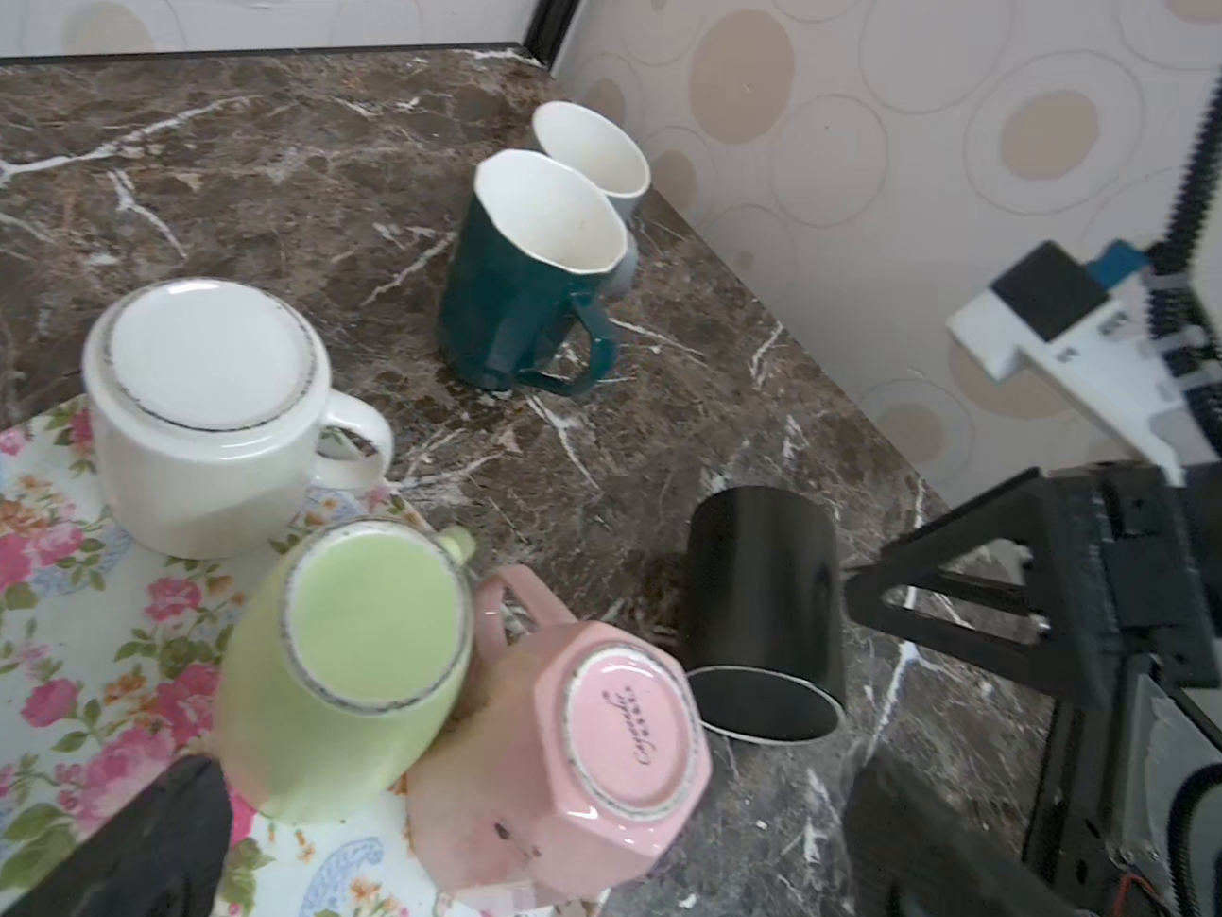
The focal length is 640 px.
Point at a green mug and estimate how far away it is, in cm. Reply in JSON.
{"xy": [345, 649], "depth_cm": 17.9}
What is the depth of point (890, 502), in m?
0.502
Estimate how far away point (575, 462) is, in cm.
39.4
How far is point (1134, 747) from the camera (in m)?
0.464
